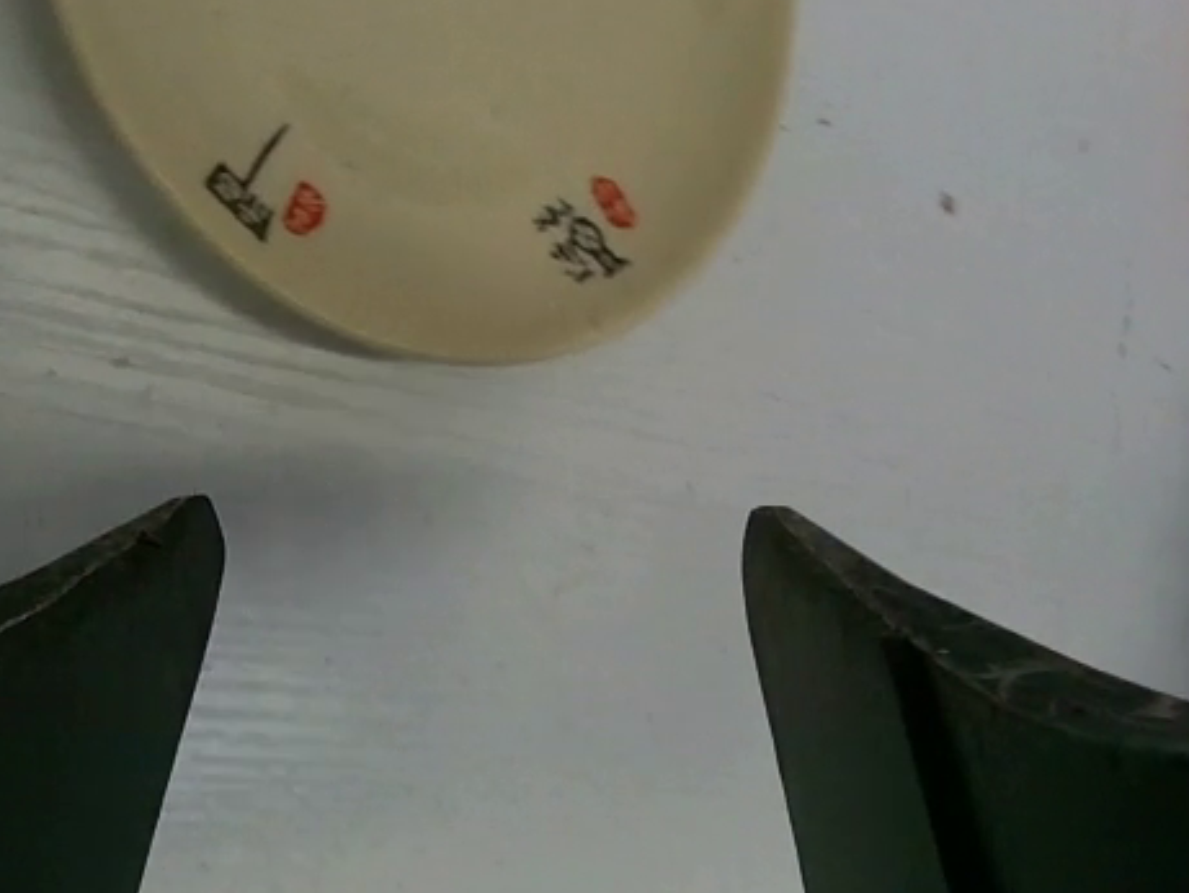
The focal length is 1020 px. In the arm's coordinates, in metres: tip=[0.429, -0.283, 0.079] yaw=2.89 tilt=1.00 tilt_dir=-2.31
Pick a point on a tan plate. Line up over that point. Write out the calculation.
Tan plate: pixel (442, 42)
Where the gripper would land: (332, 493)
Gap right in the image: about 0.019 m
Gap up in the image: about 0.083 m
Image right, in the arm's axes = (cos(yaw), sin(yaw)) = (cos(2.89), sin(2.89)) = (-0.969, 0.249)
Image up, in the arm's axes = (-sin(yaw), cos(yaw)) = (-0.249, -0.969)
Move = gap right * image right + gap up * image up = 0.019 * (-0.969, 0.249) + 0.083 * (-0.249, -0.969) = (-0.039, -0.076) m
Goal = tip + move = (0.429, -0.283) + (-0.039, -0.076) = (0.390, -0.359) m
Length of the move = sqrt((-0.039)^2 + (-0.076)^2) = 0.085 m
Already lined up (within 0.02 m)? 0.085 >= 0.02, so no
